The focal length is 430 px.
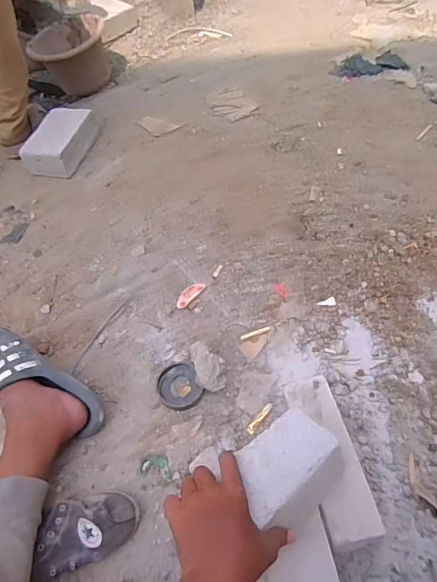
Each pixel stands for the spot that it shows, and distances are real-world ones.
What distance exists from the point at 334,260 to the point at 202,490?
22.64 inches

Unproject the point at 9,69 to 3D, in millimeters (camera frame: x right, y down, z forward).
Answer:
(-524, -553, 1075)

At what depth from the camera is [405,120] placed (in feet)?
3.875

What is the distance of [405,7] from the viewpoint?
1.728 m

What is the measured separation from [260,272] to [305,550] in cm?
50.3

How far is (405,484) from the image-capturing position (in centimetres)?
64.0

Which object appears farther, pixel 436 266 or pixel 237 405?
pixel 436 266

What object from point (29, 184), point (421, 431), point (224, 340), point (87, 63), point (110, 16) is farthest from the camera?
point (110, 16)

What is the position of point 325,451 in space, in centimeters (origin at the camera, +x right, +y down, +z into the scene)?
(12.7, 19.0, 51.0)

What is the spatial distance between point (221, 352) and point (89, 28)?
1.261 meters

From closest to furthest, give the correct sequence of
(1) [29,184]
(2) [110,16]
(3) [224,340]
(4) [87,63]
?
1. (3) [224,340]
2. (1) [29,184]
3. (4) [87,63]
4. (2) [110,16]

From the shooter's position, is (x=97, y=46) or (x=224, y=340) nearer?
(x=224, y=340)

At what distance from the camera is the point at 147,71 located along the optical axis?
150.7 cm

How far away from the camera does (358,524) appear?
551mm

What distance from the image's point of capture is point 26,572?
1.747 ft

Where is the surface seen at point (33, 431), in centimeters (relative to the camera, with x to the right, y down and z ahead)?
(-27.7, 21.2, 64.6)

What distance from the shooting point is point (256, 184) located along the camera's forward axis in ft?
3.504

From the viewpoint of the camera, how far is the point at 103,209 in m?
1.063

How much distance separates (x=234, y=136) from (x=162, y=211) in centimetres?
34.2

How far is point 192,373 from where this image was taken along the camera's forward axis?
769 millimetres

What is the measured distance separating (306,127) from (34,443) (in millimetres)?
1023

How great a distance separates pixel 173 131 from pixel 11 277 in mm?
604

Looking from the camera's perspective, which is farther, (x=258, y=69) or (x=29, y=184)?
(x=258, y=69)
